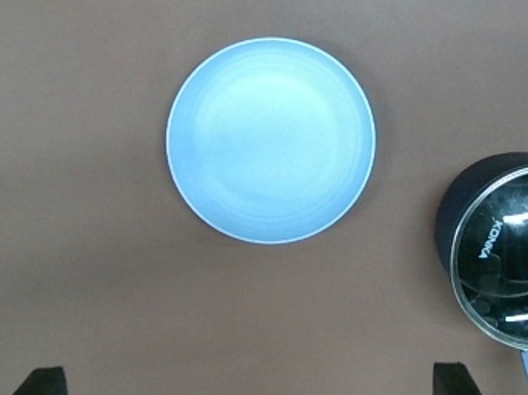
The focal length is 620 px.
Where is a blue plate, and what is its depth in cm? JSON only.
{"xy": [271, 138], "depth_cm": 61.0}
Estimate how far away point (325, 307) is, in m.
0.633
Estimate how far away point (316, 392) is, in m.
0.643
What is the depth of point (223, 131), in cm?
60.8
